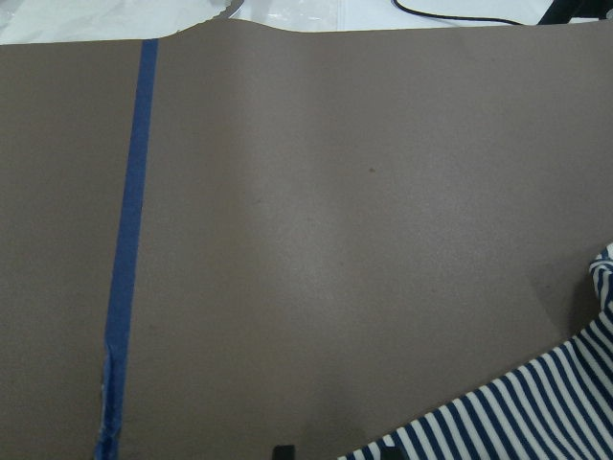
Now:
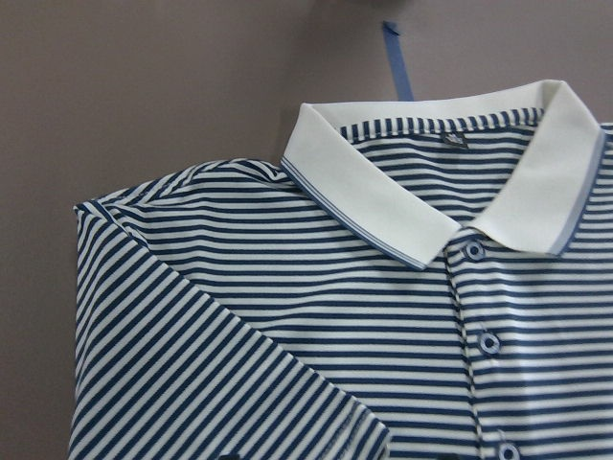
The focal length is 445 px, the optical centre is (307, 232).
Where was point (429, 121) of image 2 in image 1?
out of view
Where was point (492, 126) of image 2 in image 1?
out of view
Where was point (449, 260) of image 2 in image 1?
out of view
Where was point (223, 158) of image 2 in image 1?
out of view
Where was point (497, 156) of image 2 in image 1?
out of view
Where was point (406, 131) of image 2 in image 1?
out of view
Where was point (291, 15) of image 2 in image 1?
out of view
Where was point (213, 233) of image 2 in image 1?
out of view
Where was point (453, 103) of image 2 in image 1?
out of view
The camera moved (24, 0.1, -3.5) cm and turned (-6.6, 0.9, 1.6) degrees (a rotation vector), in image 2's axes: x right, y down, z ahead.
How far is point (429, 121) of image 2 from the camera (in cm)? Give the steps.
Same point in image 1: out of view, so can't triangulate
Depth ≈ 26.6 cm
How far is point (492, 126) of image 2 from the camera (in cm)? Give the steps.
Same point in image 1: out of view, so can't triangulate
Depth ≈ 27.0 cm
